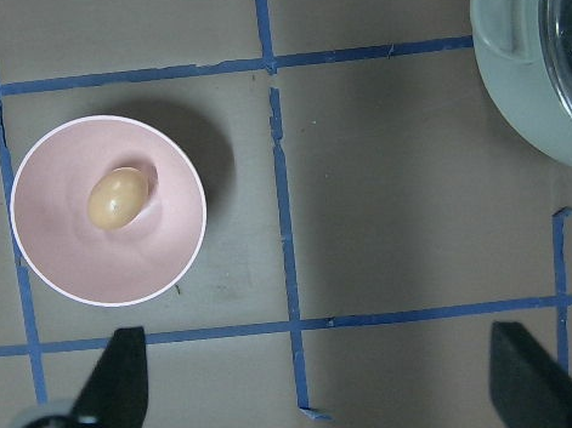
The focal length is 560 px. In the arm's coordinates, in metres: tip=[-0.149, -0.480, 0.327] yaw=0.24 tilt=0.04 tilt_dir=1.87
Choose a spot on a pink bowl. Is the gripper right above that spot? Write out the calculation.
Pink bowl: pixel (123, 267)
Where the gripper would land: (288, 175)
Gap right in the picture: about -0.139 m
Gap up in the picture: about -0.070 m
Picture right, in the arm's axes = (cos(yaw), sin(yaw)) = (cos(0.24), sin(0.24)) = (0.971, 0.238)
Picture up, in the arm's axes = (-sin(yaw), cos(yaw)) = (-0.238, 0.971)
Move = gap right * picture right + gap up * picture up = -0.139 * (0.971, 0.238) + (-0.070) * (-0.238, 0.971) = (-0.118, -0.101) m
Target = tip + move = (-0.149, -0.480) + (-0.118, -0.101) = (-0.267, -0.581) m
Distance to move = sqrt((-0.118)^2 + (-0.101)^2) = 0.155 m
Lined up (within 0.02 m)? 0.155 >= 0.02, so no
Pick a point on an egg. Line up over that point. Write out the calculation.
Egg: pixel (119, 194)
Where the gripper would land: (288, 175)
Gap right in the picture: about -0.138 m
Gap up in the picture: about -0.008 m
Picture right, in the arm's axes = (cos(yaw), sin(yaw)) = (cos(0.24), sin(0.24)) = (0.971, 0.238)
Picture up, in the arm's axes = (-sin(yaw), cos(yaw)) = (-0.238, 0.971)
Move = gap right * picture right + gap up * picture up = -0.138 * (0.971, 0.238) + (-0.008) * (-0.238, 0.971) = (-0.132, -0.041) m
Target = tip + move = (-0.149, -0.480) + (-0.132, -0.041) = (-0.281, -0.521) m
Distance to move = sqrt((-0.132)^2 + (-0.041)^2) = 0.138 m
Lined up before the move (within 0.02 m)? 0.138 >= 0.02, so no
